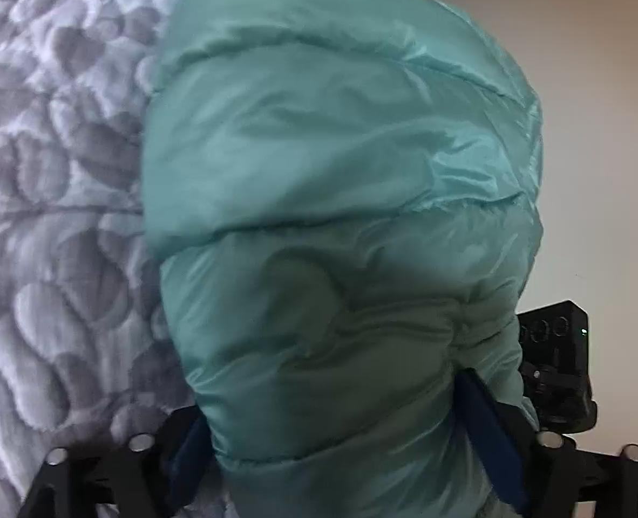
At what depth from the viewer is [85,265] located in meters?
0.101

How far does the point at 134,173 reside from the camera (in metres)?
0.119

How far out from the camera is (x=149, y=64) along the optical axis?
117mm

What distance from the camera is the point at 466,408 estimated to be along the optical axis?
0.096m

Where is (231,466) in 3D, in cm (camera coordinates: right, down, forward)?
(-2.9, 6.4, 8.6)

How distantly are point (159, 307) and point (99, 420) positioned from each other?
2.11 inches

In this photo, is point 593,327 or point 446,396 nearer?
point 446,396

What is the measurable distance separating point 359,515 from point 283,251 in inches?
3.30

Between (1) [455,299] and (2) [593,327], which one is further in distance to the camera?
(2) [593,327]

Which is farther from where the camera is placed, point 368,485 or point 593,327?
point 593,327

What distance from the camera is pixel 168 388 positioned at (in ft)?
0.400

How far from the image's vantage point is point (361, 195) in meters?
0.090

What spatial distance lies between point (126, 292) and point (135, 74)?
0.095m

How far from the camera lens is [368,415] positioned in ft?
0.282

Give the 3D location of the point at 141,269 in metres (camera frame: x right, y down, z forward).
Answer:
(-0.072, 0.003, 0.120)

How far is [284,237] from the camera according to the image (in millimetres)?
85

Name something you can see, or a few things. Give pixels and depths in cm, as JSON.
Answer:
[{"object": "folded jacket", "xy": [345, 187], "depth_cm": 8.8}]

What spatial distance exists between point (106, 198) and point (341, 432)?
0.392ft
